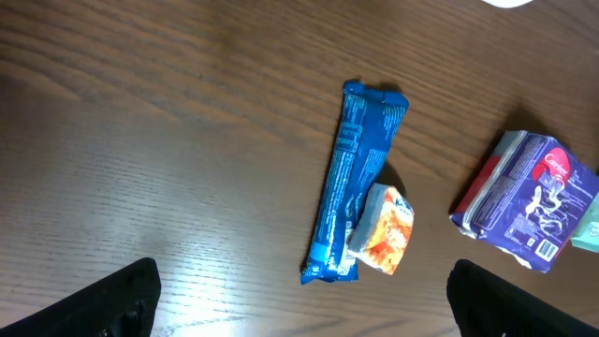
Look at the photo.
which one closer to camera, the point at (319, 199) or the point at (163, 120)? point at (163, 120)
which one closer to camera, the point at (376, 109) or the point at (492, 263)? point at (376, 109)
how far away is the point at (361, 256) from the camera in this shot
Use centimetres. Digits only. 27.2
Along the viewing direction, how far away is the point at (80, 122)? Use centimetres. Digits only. 23.0
